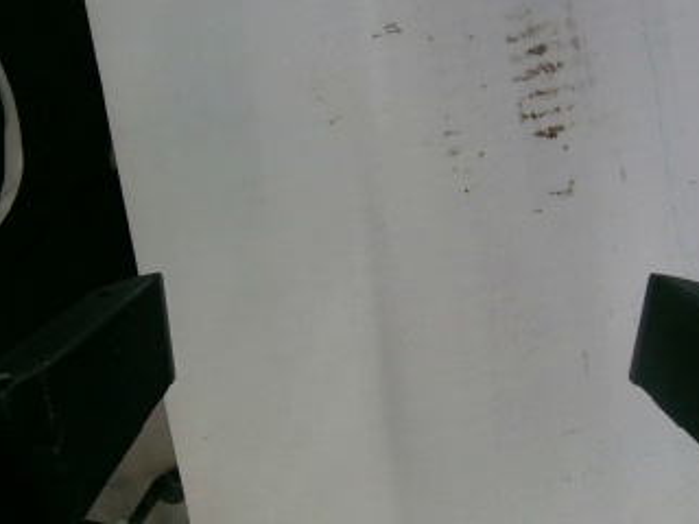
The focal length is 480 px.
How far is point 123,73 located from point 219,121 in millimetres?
58

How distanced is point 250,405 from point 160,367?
0.618 ft

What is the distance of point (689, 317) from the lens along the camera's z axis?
0.264 feet

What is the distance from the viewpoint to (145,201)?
0.260 meters

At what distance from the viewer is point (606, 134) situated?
0.843ft

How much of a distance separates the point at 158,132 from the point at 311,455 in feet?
0.647

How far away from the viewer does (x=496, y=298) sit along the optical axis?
0.262m

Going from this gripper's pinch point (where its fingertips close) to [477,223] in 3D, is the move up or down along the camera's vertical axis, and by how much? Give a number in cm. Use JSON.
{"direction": "up", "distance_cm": 2.7}

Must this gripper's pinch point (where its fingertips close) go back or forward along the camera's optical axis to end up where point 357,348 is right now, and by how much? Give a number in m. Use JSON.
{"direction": "forward", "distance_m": 0.151}

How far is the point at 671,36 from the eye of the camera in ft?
0.833

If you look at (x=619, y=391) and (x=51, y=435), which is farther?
(x=619, y=391)

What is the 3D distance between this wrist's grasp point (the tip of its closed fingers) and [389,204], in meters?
0.153

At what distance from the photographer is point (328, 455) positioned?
0.873ft

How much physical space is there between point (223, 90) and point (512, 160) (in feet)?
0.529

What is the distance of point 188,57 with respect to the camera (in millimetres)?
257

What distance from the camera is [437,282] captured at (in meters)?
0.261

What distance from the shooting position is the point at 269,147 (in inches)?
10.18

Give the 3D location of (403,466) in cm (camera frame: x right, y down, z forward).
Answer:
(3.0, 11.5, 26.6)

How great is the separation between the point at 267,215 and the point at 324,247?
0.036 meters

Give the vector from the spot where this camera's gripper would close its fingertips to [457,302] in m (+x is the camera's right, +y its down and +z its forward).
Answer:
(0.050, 0.016, 0.150)

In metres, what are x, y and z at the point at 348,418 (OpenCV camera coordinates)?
(-0.001, 0.087, 0.265)

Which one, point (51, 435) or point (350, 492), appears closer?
point (51, 435)

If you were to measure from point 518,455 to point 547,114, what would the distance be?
0.190 m

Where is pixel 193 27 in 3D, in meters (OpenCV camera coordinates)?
(-0.084, -0.127, 0.256)
